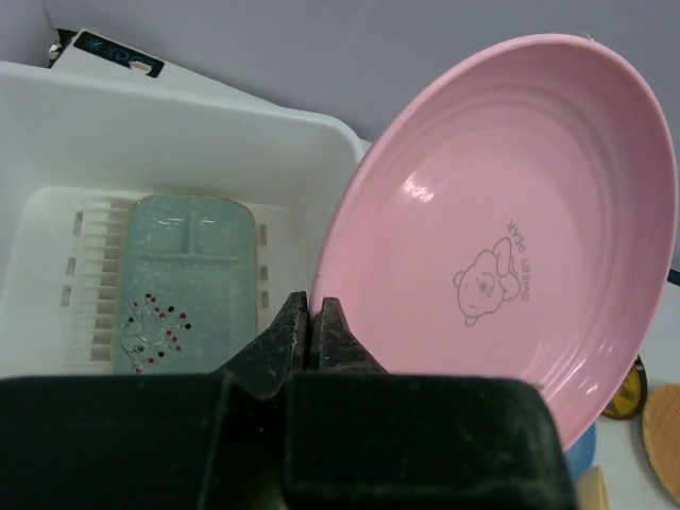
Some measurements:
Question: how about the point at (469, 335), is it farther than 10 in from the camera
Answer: No

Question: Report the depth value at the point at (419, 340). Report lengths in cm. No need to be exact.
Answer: About 18 cm

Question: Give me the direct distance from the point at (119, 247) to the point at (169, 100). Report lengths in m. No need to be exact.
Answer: About 0.17 m

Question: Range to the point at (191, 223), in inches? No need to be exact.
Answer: About 18 in

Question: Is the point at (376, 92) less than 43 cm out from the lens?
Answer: No

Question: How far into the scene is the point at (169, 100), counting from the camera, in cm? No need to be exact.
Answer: About 36 cm

